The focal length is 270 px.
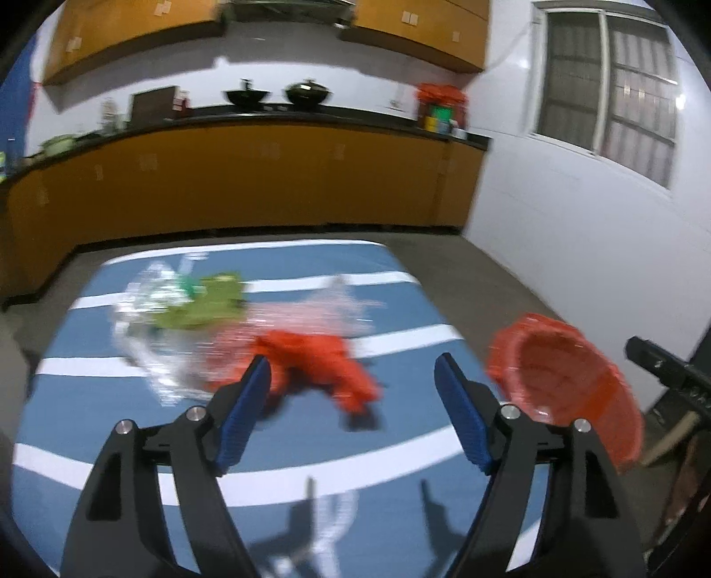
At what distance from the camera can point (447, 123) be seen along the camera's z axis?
1.765 metres

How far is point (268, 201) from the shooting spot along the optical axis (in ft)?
4.984

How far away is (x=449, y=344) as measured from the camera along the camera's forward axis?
30.6 centimetres

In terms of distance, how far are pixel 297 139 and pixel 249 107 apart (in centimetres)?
45.0

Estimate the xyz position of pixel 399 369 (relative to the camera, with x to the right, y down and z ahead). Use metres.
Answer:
(0.046, 0.080, 0.267)

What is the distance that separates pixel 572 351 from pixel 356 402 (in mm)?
401

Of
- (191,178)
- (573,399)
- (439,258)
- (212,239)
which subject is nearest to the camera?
(573,399)

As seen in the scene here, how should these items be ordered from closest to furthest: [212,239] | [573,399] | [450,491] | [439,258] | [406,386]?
1. [450,491]
2. [406,386]
3. [573,399]
4. [212,239]
5. [439,258]

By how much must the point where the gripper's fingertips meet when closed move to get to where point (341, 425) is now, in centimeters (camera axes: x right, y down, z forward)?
(-1.1, 7.7, 7.7)

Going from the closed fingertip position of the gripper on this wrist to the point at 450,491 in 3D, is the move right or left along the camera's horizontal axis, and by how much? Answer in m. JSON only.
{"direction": "right", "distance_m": 0.075}

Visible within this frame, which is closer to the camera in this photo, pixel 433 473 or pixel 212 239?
pixel 433 473

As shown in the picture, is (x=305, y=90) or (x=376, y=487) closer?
(x=376, y=487)

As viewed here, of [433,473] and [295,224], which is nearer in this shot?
[433,473]

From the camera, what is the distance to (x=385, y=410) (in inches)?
8.82

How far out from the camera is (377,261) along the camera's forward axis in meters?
0.460

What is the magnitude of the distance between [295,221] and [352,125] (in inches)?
27.22

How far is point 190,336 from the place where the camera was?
0.623ft

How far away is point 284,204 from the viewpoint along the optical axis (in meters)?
1.563

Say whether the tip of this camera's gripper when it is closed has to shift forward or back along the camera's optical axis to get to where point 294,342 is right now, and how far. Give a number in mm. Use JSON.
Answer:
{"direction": "forward", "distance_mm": 78}

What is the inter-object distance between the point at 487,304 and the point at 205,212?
1692mm

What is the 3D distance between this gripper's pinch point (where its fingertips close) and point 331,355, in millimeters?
81

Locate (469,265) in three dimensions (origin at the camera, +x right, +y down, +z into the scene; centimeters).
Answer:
(75.6, -16.2, 167.2)

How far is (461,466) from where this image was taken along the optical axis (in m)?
0.179

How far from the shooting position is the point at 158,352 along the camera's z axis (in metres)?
0.208

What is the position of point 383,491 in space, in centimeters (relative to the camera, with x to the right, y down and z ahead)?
(2.2, 14.8, 16.0)

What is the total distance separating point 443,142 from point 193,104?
182.8 cm

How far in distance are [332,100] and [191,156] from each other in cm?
113.7
